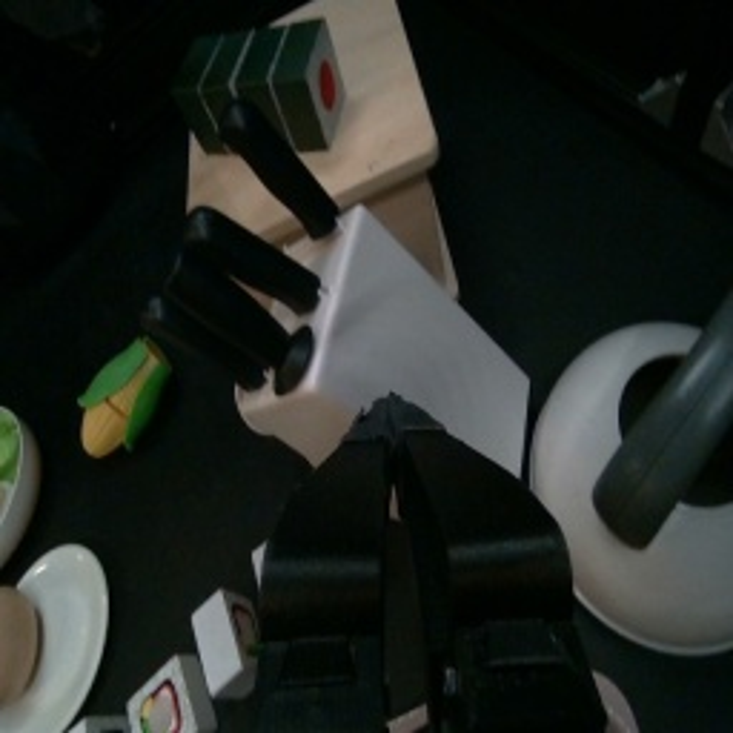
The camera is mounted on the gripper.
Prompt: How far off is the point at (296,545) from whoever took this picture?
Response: Roughly 2.9 in.

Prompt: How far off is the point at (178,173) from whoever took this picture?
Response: Roughly 21.4 in.

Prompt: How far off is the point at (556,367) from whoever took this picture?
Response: Roughly 11.4 in.

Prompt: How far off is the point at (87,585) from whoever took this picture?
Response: Roughly 13.3 in.

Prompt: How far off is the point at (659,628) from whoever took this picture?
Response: Roughly 8.2 in.

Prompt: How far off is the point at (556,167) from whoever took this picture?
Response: Roughly 14.1 in.

